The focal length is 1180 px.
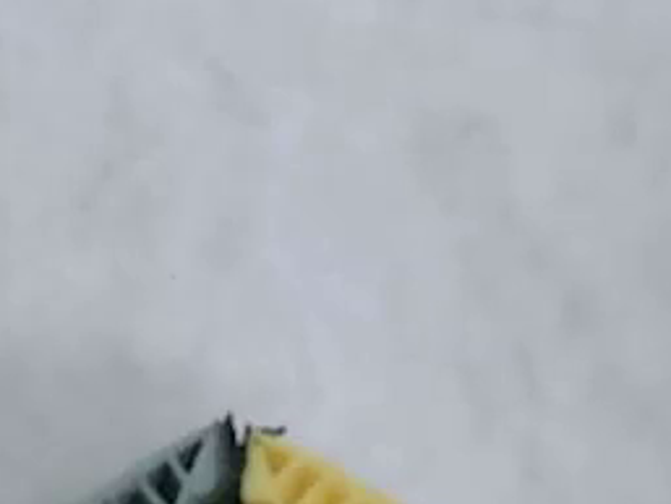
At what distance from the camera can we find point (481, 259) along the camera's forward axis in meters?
0.168

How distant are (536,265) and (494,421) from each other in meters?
0.024

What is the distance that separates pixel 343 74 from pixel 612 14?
0.043 m

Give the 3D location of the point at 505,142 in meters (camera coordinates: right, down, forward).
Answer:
(0.025, -0.016, 0.174)

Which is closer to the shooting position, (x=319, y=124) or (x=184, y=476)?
(x=184, y=476)

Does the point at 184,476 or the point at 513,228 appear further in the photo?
the point at 513,228

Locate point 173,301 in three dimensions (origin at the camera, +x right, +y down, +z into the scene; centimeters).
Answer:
(-2.2, 0.7, 16.3)

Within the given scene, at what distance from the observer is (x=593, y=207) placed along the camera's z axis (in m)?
0.172

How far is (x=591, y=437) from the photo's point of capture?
0.160 metres

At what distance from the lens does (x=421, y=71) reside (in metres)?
0.178

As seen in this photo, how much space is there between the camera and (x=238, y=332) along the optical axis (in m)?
0.162

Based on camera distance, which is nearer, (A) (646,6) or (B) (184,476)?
(B) (184,476)

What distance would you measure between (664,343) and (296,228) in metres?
0.054

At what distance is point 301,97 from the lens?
0.573ft

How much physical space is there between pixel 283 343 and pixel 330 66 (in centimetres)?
4.4

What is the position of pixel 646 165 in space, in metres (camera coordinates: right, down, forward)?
(0.046, -0.013, 0.175)

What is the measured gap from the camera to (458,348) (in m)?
0.163

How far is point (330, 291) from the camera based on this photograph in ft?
0.541

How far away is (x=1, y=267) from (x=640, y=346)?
3.52 inches

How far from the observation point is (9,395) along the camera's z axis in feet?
0.514
